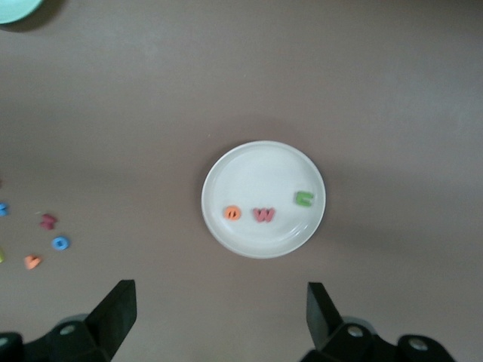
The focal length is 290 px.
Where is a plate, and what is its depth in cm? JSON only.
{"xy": [264, 192], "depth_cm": 48.5}
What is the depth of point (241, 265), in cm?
52.9
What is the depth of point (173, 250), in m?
0.527
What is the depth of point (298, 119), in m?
0.456
